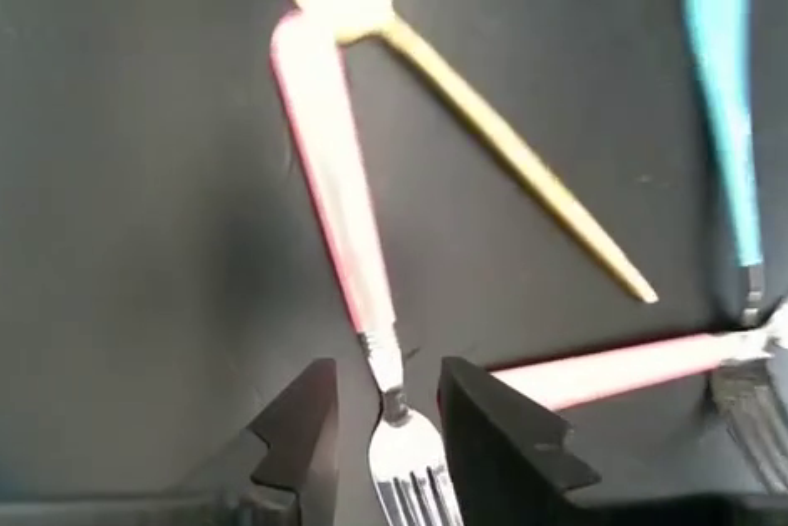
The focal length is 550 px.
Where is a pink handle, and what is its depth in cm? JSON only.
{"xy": [308, 66], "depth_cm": 16.2}
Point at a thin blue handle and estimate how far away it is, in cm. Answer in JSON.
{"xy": [728, 25], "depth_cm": 18.2}
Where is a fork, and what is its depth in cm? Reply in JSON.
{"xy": [409, 466], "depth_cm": 19.1}
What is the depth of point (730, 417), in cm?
20.6
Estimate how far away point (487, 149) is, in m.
0.179
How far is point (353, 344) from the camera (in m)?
0.183
